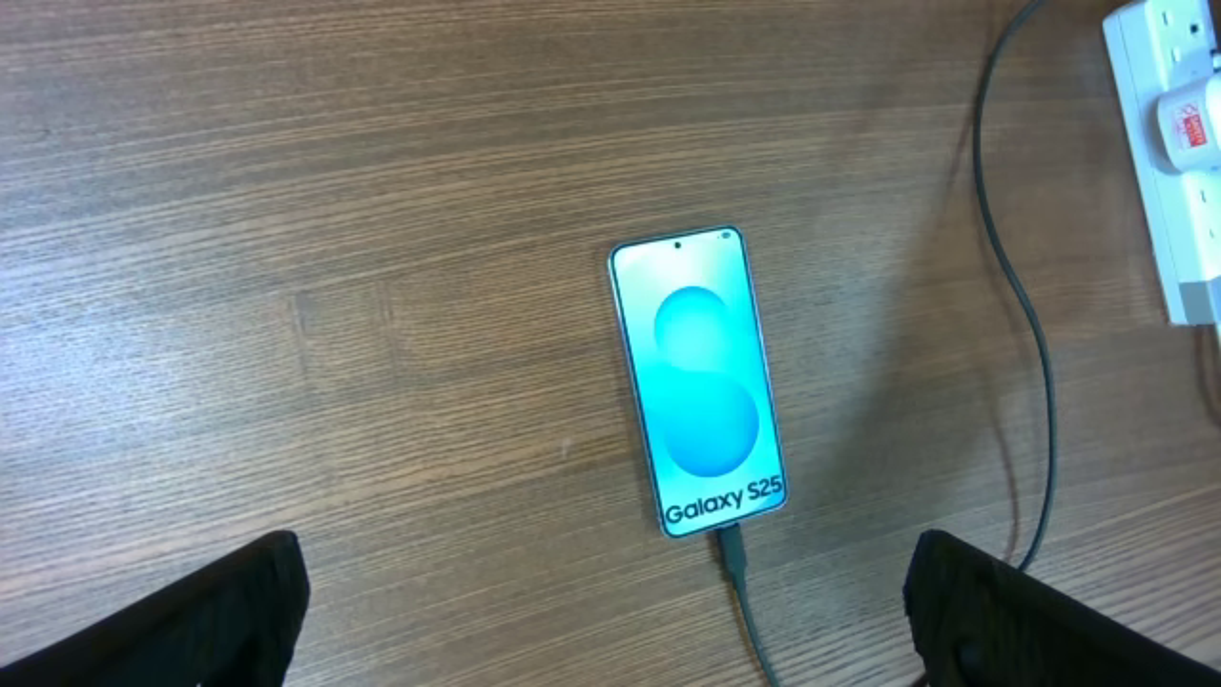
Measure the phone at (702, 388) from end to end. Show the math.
True size ≈ 14.3 cm
Edge pixels: (673, 236), (728, 521)
Size in the image = √((728 - 673)² + (521 - 236)²) = 290 px
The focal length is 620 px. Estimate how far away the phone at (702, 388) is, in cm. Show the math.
Distance from the camera = focal length × true size / size in the image = 620 × 14.3 / 290 = 30.6 cm
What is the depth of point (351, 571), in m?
0.27
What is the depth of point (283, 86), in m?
0.26
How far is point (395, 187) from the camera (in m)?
0.27
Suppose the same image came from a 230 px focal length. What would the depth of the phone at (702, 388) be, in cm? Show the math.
Distance from the camera = focal length × true size / size in the image = 230 × 14.3 / 290 = 11.3 cm
